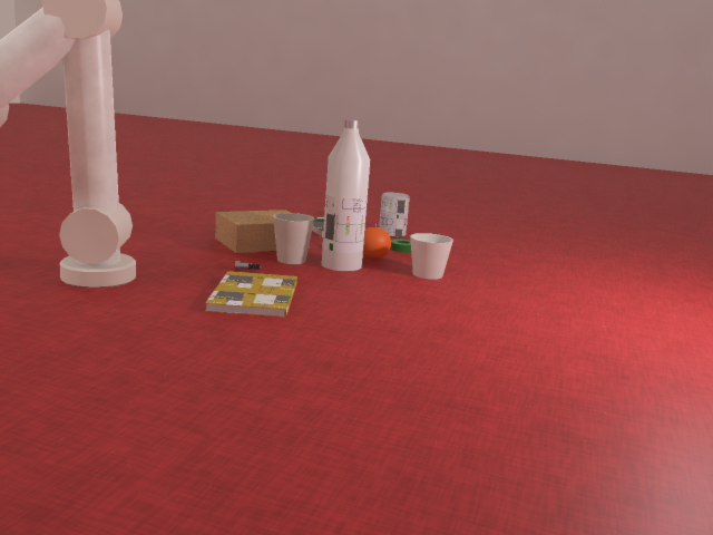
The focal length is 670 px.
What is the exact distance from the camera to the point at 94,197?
3.815 ft

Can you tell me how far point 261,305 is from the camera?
1.113 metres

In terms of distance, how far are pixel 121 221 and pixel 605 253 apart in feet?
4.033

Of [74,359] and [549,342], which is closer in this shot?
[74,359]

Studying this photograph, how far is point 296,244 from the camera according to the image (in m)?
1.420

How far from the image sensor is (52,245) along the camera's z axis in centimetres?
143.4

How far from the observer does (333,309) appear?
46.05 inches

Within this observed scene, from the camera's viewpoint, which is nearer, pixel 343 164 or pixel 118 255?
pixel 118 255

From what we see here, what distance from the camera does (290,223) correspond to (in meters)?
1.399

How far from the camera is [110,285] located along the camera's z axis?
3.901 ft

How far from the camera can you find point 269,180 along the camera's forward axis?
2.604 meters

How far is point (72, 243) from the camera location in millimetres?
1164

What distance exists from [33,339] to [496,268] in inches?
38.77

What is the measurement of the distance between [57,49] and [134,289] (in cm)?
41.7

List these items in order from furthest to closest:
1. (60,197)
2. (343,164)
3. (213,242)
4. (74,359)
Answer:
(60,197), (213,242), (343,164), (74,359)

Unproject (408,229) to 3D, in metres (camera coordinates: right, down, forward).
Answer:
(0.147, -0.109, 1.891)

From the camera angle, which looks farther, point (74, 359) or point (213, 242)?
point (213, 242)

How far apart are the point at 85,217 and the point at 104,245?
0.057m

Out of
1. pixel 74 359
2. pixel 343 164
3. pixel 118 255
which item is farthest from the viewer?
pixel 343 164

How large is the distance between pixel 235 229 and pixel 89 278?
0.382 metres

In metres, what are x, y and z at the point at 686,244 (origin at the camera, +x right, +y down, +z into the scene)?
(0.981, -0.068, 1.979)

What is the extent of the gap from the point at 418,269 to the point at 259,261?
0.343 metres

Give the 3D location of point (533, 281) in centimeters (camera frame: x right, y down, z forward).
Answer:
(38.4, 3.0, 144.9)
